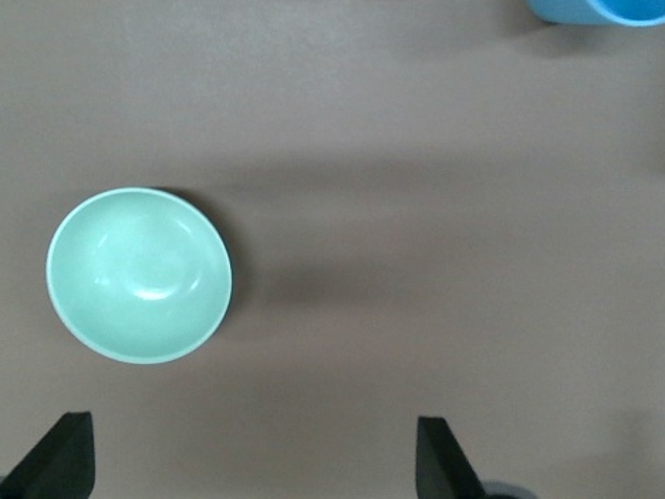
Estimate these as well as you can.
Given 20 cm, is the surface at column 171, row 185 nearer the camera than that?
No.
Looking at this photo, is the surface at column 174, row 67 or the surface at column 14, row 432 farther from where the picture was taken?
surface at column 14, row 432
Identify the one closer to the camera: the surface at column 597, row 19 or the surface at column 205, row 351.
surface at column 597, row 19
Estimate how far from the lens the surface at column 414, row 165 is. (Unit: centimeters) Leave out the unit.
43.9
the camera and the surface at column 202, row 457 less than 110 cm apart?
Yes.
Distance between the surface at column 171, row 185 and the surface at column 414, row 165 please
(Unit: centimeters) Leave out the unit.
19.5
